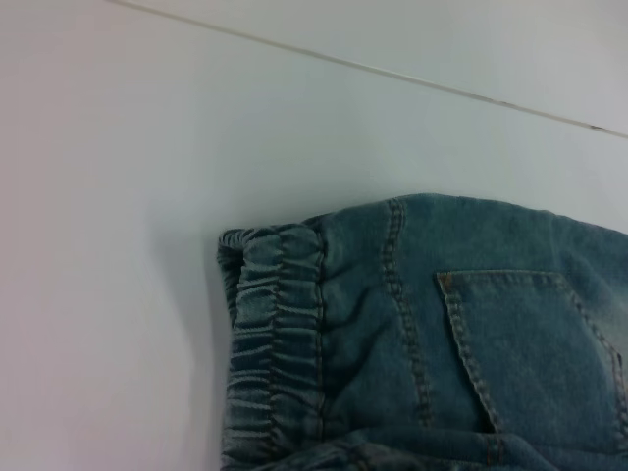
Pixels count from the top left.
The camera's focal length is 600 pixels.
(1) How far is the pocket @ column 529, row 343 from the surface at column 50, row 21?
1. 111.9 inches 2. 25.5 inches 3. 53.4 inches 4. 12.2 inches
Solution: 4.
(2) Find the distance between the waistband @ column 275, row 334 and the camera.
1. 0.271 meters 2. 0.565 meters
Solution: 1.
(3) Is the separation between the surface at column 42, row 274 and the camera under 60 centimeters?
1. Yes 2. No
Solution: 1.
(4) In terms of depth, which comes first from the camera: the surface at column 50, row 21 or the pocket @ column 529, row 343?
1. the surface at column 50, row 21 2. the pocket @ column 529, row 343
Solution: 1.
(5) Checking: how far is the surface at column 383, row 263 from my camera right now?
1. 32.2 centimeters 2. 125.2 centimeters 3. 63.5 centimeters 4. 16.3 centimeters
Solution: 1.
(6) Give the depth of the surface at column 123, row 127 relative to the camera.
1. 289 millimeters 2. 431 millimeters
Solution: 1.
